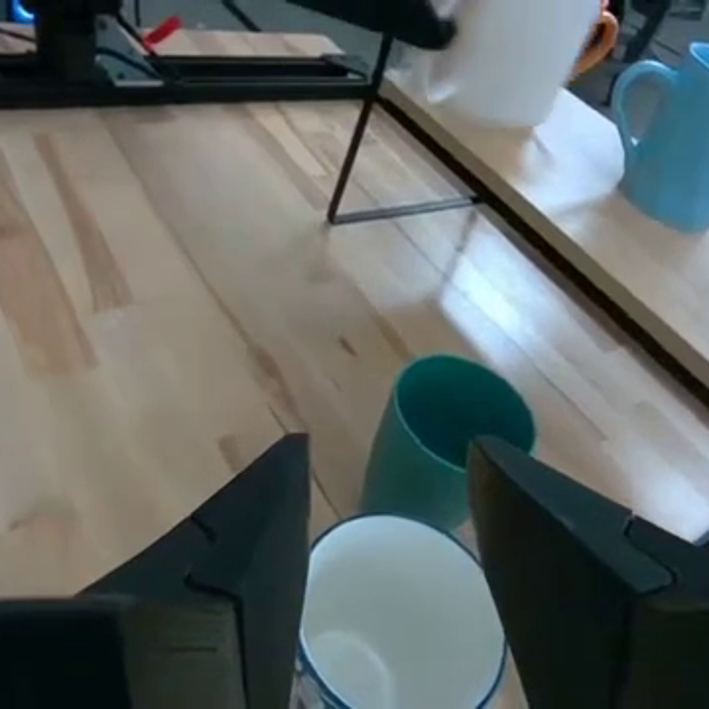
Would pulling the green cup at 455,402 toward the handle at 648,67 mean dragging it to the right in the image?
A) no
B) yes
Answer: B
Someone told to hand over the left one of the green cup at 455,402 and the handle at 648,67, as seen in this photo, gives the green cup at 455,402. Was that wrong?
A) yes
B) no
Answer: B
